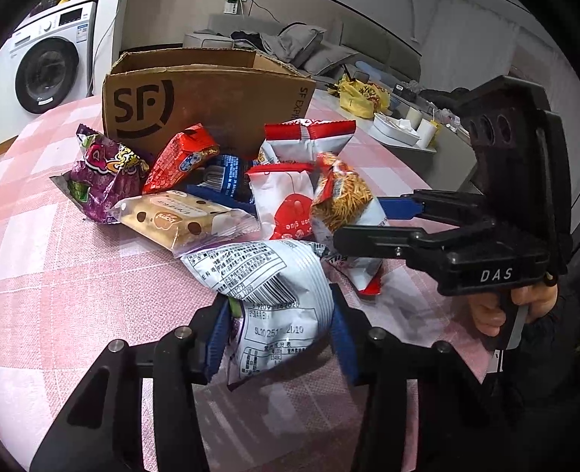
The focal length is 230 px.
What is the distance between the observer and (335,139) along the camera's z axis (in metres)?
0.23

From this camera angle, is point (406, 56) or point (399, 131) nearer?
point (399, 131)

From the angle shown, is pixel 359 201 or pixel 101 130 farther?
pixel 101 130

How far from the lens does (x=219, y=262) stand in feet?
0.34

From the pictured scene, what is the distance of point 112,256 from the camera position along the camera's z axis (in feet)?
0.54

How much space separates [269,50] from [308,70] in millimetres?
563

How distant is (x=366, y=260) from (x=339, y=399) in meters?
0.11

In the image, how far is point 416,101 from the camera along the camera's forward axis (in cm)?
157.5

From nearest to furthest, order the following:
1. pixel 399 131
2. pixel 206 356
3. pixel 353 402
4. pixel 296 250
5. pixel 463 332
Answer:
pixel 206 356 → pixel 296 250 → pixel 353 402 → pixel 463 332 → pixel 399 131

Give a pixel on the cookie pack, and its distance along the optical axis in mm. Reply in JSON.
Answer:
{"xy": [181, 221], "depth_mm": 152}

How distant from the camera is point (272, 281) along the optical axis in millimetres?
103

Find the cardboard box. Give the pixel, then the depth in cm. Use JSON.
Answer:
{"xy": [207, 99], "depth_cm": 20.3}

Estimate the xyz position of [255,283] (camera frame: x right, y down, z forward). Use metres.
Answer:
(-0.015, 0.021, 0.101)

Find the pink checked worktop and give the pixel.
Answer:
(79, 277)

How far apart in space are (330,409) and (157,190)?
23.0cm

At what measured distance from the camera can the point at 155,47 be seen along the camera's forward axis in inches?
54.34

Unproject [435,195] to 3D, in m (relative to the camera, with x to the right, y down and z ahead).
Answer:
(0.136, -0.036, 0.184)

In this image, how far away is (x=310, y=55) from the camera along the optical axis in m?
1.74

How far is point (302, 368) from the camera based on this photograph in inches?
6.09

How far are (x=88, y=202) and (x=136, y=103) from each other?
106mm

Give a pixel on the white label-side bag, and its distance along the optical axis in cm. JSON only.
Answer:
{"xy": [271, 290], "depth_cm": 10.3}
